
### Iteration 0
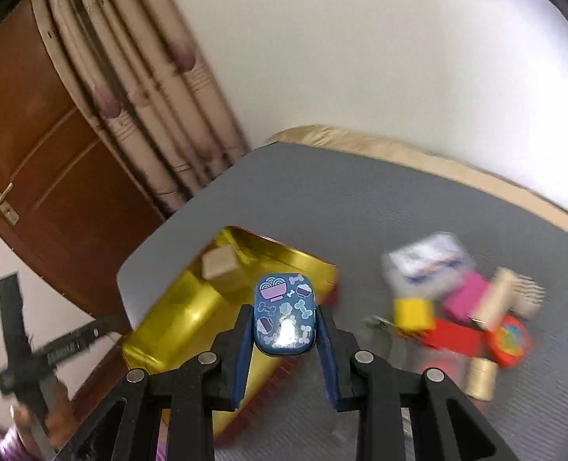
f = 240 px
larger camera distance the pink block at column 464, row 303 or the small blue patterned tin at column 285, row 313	The pink block

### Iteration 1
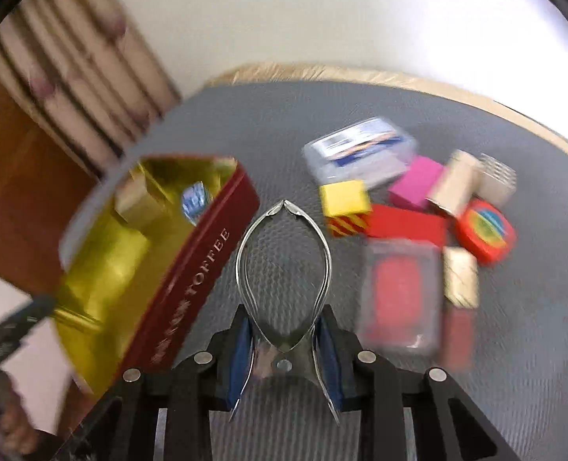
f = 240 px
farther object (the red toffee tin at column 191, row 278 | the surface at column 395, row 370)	The red toffee tin at column 191, row 278
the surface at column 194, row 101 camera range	0.489 m
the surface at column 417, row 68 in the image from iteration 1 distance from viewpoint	0.310 m

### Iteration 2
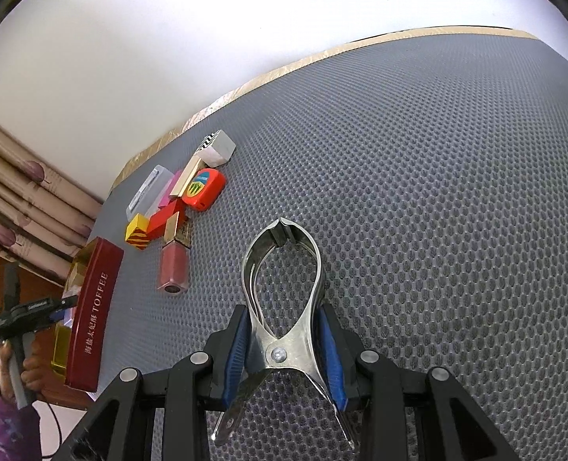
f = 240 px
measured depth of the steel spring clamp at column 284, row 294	0.145 m
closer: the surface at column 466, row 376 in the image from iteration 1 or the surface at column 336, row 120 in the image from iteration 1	The surface at column 466, row 376 in the image from iteration 1
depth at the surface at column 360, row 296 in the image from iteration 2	0.126 m
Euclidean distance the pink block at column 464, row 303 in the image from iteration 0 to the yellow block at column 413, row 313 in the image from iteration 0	0.063 m
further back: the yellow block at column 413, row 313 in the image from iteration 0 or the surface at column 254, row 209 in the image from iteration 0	The surface at column 254, row 209 in the image from iteration 0
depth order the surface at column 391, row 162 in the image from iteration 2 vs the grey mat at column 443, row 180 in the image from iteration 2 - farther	The surface at column 391, row 162 in the image from iteration 2
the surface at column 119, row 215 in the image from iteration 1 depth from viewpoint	0.271 m
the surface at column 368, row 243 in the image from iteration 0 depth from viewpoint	0.298 m
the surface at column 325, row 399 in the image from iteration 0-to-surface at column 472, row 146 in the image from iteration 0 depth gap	0.144 m
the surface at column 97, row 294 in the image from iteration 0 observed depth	0.763 m
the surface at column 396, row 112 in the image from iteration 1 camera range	0.262 m
